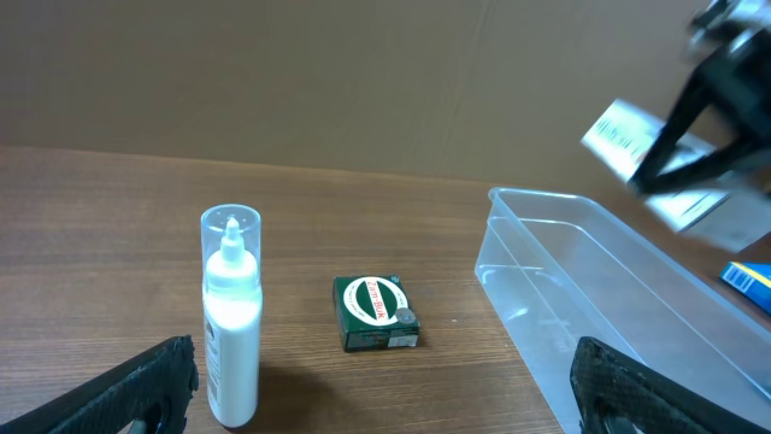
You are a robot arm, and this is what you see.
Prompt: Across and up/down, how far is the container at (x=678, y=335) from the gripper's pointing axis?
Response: right: 248 mm / down: 163 mm

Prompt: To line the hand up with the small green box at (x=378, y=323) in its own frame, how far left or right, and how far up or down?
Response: left: 7 mm / down: 143 mm

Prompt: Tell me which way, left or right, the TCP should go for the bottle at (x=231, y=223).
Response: left

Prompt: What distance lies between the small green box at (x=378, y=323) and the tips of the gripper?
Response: 227 mm

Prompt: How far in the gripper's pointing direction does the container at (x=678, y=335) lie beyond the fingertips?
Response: 182 mm

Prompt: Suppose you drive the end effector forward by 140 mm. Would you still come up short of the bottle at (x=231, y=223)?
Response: no

